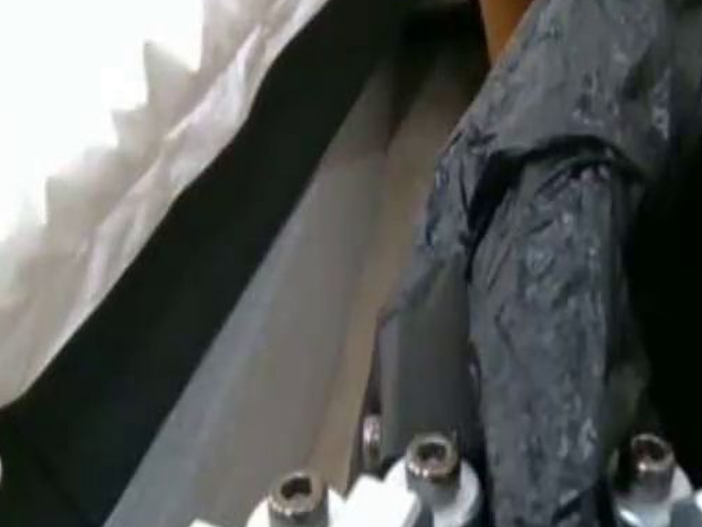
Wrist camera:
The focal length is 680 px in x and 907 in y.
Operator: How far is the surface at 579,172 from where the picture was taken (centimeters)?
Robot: 11.1 cm
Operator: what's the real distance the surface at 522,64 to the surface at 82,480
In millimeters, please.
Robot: 468 mm
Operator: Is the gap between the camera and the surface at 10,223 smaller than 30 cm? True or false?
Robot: false
